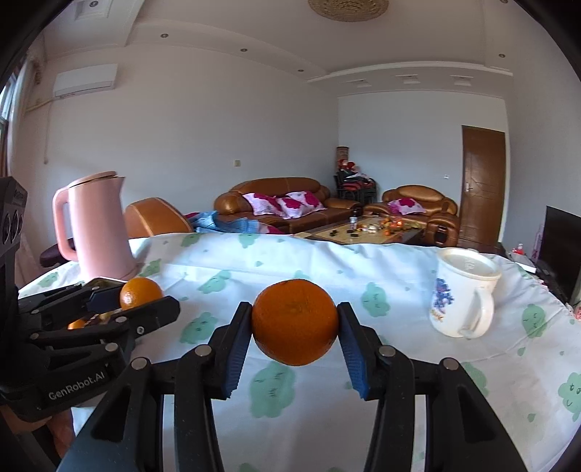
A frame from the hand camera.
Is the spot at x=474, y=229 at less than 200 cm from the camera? no
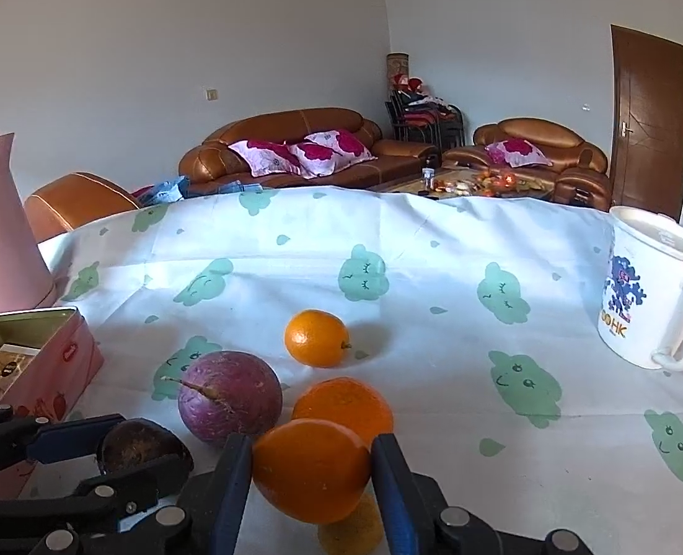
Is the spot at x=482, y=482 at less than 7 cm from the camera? no
